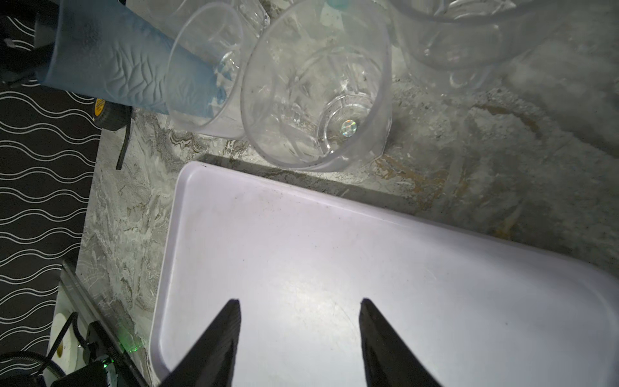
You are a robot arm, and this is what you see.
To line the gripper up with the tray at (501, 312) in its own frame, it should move 4.8 inches to the right and 1.3 inches down.
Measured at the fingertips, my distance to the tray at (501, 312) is 5.1 inches.
